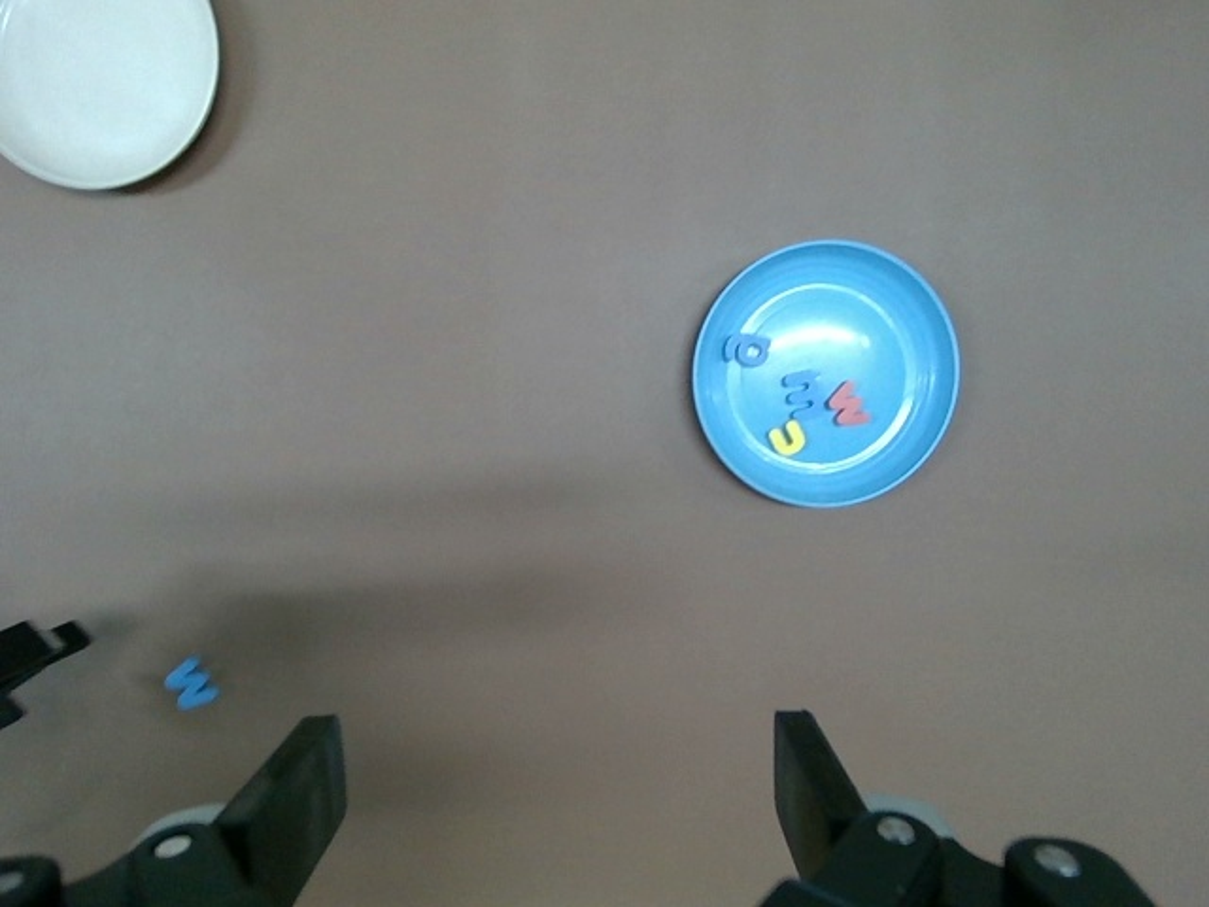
[request] Edge to edge, how wide is the blue plate? (in inches) A rough figure will do. Number only.
[reply] 8
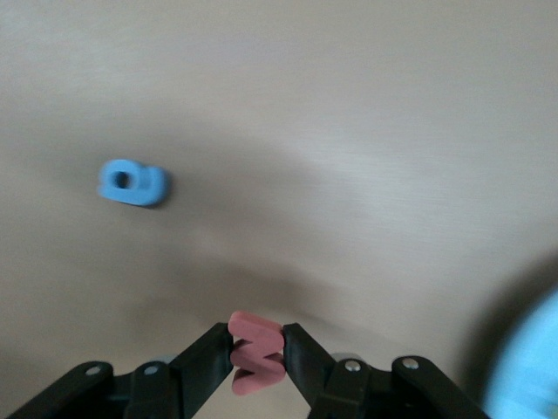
[request] Edge to edge, how wide is the small blue letter? (in inches) A rough figure will do. Number only.
[reply] 1
